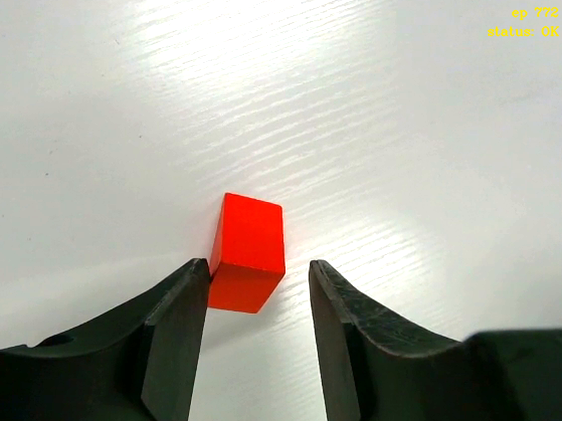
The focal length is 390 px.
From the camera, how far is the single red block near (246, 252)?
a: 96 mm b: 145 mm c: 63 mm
b: 145 mm
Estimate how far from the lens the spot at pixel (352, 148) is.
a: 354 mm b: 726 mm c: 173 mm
c: 173 mm
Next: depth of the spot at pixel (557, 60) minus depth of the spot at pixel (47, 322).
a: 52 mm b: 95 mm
a: 52 mm
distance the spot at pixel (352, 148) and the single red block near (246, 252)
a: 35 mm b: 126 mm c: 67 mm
c: 67 mm
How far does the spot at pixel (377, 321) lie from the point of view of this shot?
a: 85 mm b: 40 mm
a: 85 mm
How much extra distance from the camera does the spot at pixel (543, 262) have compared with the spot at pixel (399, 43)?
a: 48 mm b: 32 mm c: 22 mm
b: 32 mm
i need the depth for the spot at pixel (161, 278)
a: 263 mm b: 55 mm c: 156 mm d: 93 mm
c: 156 mm
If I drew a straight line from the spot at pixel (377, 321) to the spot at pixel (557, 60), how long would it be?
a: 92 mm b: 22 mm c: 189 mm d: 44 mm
c: 189 mm
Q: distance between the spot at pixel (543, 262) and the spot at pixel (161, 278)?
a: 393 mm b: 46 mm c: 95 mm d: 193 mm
d: 193 mm
